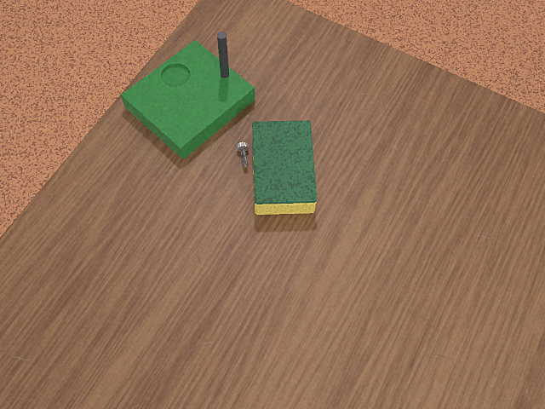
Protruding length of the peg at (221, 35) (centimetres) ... 6.1
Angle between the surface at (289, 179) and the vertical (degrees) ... 90
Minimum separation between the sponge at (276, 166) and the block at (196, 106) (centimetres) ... 3.3
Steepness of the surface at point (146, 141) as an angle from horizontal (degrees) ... 0
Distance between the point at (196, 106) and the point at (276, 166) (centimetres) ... 11.2
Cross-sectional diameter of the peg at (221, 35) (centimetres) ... 0.9
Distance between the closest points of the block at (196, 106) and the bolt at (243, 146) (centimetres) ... 3.0
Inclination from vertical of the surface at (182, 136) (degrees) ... 90
